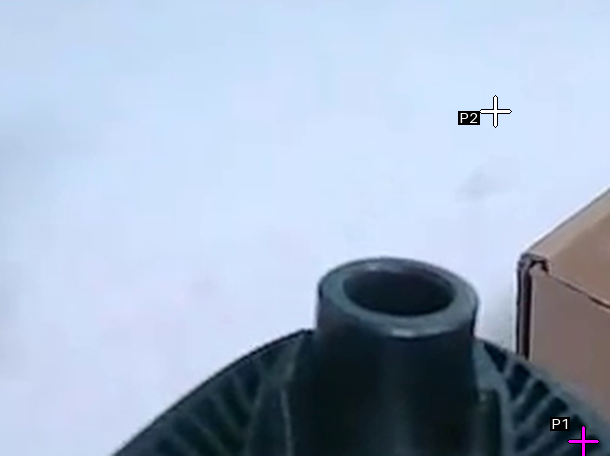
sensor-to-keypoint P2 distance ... 0.366 meters
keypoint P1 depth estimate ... 0.105 meters
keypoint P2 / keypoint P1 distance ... 0.273 meters
